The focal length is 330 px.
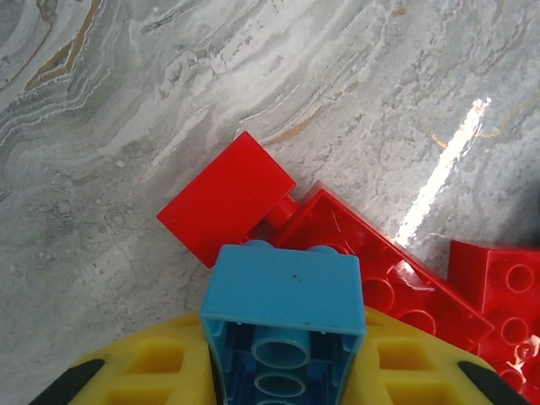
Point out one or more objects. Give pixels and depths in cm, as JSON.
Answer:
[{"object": "marbled table", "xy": [102, 126], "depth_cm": 11.1}, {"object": "light blue brick", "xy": [283, 305], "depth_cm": 6.1}]

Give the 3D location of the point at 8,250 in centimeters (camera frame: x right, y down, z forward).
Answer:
(-9.0, 1.6, 11.1)

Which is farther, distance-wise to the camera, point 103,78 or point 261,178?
point 103,78

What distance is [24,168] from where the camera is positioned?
11.0 cm

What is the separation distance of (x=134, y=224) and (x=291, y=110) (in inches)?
2.63

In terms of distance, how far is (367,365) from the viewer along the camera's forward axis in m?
0.06

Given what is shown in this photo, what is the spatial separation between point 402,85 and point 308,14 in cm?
4.1

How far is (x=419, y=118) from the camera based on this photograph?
118mm

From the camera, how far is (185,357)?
64 millimetres

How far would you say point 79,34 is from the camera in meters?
0.11

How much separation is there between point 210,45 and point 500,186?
115 millimetres

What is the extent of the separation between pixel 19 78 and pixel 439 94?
0.473ft

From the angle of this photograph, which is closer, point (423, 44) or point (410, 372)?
point (410, 372)

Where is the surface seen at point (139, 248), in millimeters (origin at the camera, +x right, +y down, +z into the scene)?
(-46, 16, 114)

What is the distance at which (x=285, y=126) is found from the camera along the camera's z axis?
0.12m

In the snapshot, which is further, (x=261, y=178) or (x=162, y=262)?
(x=162, y=262)

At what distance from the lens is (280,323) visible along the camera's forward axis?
2.32 inches

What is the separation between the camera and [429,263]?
0.12 m
